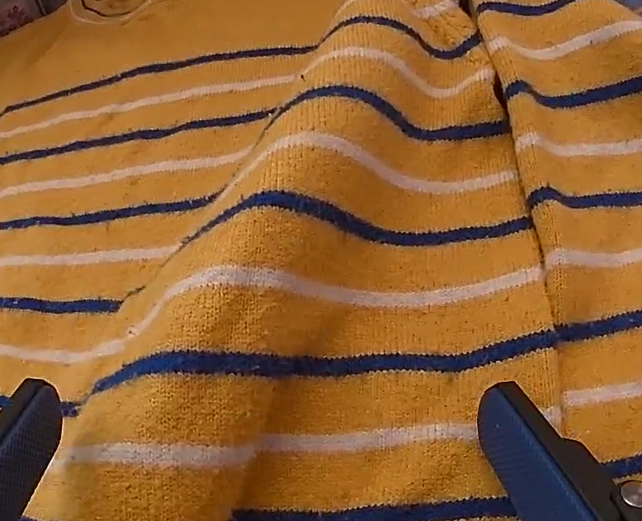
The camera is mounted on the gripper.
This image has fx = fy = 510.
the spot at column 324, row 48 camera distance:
17.1 cm
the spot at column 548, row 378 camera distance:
11.6 cm
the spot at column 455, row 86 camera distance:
17.2 cm
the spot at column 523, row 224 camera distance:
14.5 cm
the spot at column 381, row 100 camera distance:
15.6 cm
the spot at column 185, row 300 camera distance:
11.7 cm
